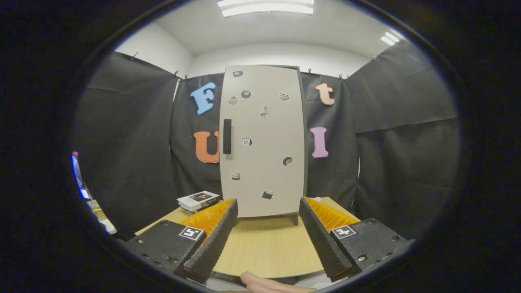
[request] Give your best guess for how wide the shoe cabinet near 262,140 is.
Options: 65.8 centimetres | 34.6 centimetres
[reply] 34.6 centimetres
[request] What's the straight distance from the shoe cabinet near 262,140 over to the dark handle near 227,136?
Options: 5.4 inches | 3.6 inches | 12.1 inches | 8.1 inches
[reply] 5.4 inches
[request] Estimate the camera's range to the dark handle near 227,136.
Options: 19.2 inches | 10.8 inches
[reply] 19.2 inches
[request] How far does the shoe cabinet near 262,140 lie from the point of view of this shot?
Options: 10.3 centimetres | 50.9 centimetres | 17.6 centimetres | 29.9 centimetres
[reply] 50.9 centimetres
